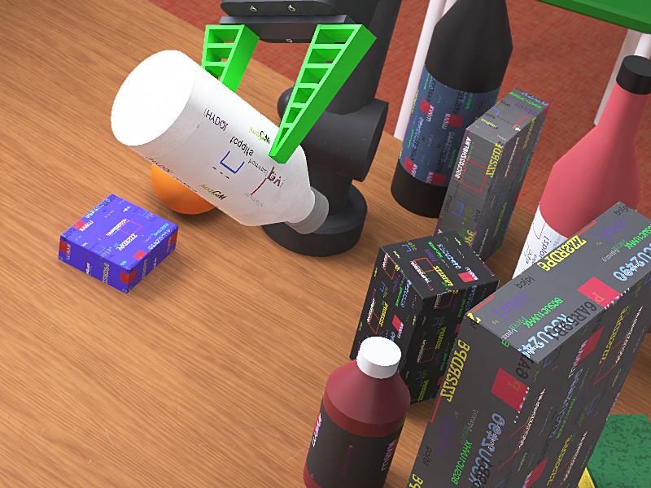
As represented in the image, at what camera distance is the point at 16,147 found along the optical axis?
135.8cm

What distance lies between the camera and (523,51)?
3.238 meters

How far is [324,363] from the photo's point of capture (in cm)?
120.5

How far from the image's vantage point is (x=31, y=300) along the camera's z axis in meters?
1.197

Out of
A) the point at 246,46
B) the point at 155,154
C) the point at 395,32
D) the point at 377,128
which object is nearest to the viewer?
the point at 155,154

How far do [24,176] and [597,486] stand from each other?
1.965 feet

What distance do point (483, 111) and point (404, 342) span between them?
0.966ft

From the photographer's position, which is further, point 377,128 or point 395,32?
point 395,32

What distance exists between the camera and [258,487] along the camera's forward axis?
1084 mm

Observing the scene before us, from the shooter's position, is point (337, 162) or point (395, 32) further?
point (395, 32)

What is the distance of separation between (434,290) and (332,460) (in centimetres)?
15.9

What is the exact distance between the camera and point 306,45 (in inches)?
121.03

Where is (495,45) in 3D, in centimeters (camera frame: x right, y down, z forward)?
(15.5, -18.1, 128.3)

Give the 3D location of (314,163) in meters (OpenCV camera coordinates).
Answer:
(-0.010, -0.072, 1.271)

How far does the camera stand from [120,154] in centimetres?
138.1

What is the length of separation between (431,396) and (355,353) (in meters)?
0.075

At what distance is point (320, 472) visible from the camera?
3.509 feet

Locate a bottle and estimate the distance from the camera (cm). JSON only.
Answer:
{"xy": [213, 144], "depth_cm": 82.9}
